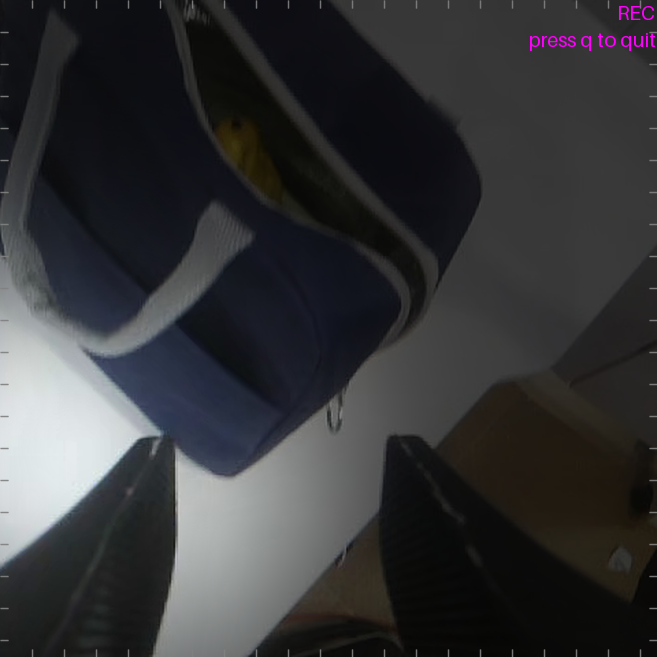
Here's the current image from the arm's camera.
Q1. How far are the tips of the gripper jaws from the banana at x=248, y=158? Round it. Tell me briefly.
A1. 9 inches from the fingertips.

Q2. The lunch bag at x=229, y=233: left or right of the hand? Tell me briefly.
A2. Left, as far as I can tell.

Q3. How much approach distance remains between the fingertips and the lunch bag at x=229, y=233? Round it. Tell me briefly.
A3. About 5 inches.

